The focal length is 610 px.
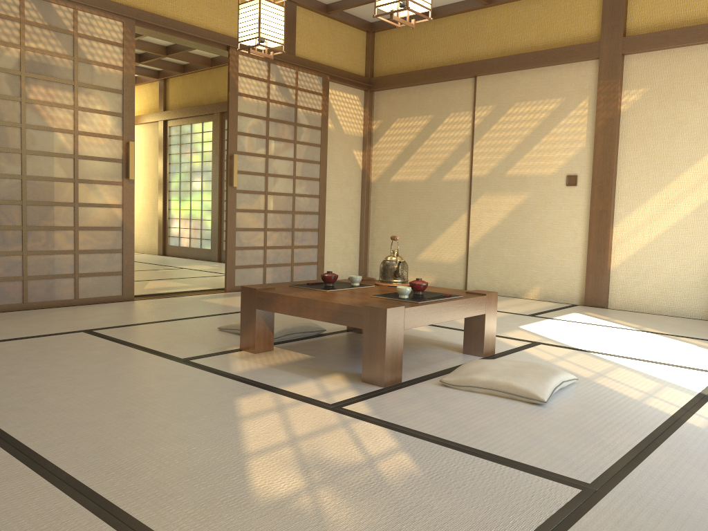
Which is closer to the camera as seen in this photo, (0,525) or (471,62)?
(0,525)

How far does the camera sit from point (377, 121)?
23.7ft

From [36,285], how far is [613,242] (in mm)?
4756

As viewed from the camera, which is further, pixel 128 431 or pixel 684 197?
pixel 684 197

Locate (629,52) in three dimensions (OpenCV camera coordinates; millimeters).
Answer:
(2364, -1830, 5261)

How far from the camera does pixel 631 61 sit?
5.32 m

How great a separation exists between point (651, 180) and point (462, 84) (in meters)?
2.20

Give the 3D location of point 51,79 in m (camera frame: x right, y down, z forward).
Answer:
(-2.20, -1.35, 4.45)

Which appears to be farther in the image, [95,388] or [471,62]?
[471,62]

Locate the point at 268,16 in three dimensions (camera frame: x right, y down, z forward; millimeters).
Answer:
(-550, -1600, 3946)

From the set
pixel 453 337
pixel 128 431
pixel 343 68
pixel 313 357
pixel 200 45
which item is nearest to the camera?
pixel 128 431

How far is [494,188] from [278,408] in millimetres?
4448

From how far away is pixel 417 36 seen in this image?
677 cm

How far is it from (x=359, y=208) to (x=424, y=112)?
4.40ft

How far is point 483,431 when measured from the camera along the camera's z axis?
217cm

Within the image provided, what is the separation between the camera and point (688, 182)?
506cm

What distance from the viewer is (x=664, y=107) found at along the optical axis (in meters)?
5.16

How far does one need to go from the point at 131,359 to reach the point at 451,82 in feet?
15.6

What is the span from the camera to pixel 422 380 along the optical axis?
282cm

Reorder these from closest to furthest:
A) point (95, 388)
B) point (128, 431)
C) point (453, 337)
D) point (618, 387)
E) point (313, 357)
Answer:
point (128, 431) < point (95, 388) < point (618, 387) < point (313, 357) < point (453, 337)

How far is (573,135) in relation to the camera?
224 inches

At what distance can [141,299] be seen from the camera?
510 cm

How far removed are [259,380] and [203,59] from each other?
24.4 feet
